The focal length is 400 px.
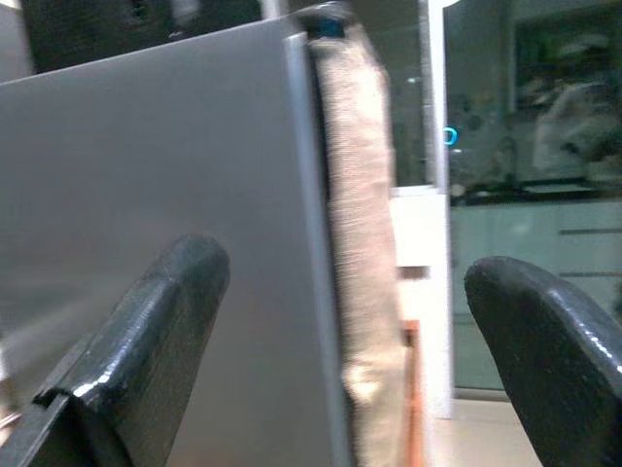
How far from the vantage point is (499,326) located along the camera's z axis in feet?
0.285

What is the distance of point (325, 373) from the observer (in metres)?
0.349

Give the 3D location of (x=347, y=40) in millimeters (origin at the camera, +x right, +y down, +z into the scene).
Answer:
(29, -176, 345)

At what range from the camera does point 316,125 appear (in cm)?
32.8

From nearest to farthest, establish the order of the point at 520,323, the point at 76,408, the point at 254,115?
the point at 76,408
the point at 520,323
the point at 254,115

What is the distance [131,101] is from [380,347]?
0.345 metres

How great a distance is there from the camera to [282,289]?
0.340 metres

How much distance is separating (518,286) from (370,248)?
0.324 metres

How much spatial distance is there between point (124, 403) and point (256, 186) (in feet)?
0.921

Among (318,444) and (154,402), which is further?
(318,444)

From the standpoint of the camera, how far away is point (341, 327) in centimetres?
35.1

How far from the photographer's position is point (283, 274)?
0.337 metres

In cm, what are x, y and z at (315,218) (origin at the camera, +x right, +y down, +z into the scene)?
(0.0, -1.8, 32.9)

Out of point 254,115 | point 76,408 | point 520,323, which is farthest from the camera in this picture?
point 254,115

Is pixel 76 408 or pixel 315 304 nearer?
pixel 76 408

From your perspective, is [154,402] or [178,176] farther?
[178,176]

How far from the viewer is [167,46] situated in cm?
32.9

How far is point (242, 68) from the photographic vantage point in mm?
313

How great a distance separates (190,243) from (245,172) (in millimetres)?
246

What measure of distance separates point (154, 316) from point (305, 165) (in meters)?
0.267

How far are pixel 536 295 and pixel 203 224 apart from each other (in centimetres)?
30.9

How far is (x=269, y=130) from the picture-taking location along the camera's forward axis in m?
0.317

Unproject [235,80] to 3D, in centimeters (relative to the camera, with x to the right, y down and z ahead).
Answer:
(-6.4, -12.9, 31.5)
